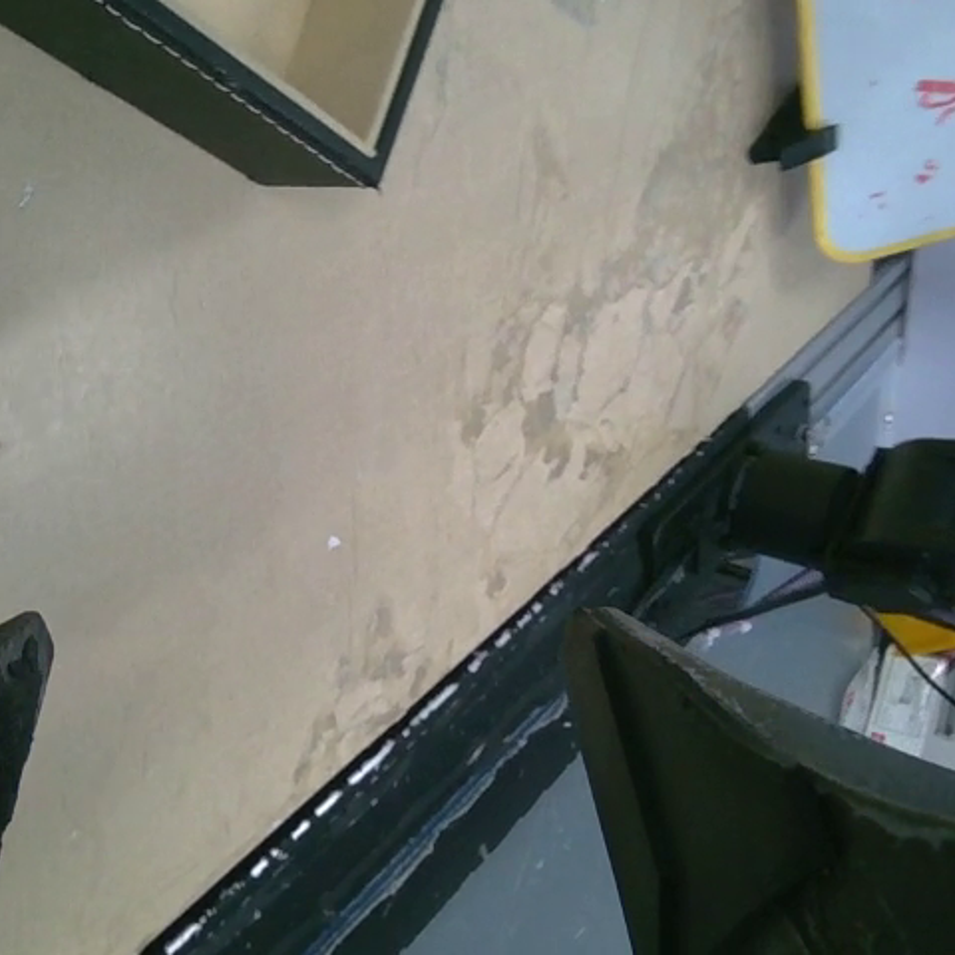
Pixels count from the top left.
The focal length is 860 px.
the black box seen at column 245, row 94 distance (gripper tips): 12.1 centimeters
